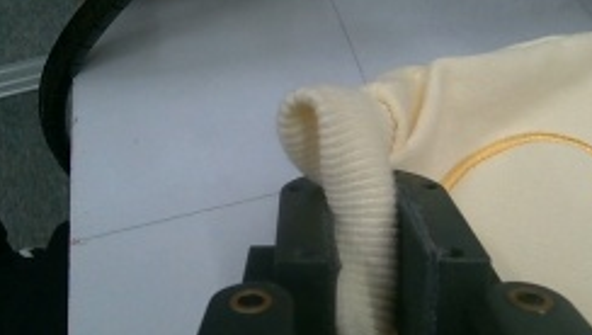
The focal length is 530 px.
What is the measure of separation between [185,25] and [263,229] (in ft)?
0.331

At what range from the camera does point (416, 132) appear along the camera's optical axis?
0.142 m

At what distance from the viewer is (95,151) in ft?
0.610

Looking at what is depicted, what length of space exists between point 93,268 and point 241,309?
0.108 metres

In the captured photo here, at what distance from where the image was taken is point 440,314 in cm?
7.5

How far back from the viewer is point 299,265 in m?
0.077

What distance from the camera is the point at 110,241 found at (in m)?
0.166

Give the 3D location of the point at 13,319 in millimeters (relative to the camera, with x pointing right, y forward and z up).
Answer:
(-133, 248, -71)

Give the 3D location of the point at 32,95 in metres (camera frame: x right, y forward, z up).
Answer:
(-0.548, 1.115, 0.148)

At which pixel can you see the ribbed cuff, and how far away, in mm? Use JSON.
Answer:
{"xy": [343, 173], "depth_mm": 95}

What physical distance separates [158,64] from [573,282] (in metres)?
0.161

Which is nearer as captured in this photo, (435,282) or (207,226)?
(435,282)

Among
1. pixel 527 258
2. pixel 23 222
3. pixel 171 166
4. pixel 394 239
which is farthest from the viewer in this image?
pixel 23 222

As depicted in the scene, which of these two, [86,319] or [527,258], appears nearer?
[527,258]

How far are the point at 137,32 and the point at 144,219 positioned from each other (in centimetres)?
8.8

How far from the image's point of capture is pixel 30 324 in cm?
24.4

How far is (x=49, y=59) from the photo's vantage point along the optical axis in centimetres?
20.8

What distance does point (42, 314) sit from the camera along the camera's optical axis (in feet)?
0.813
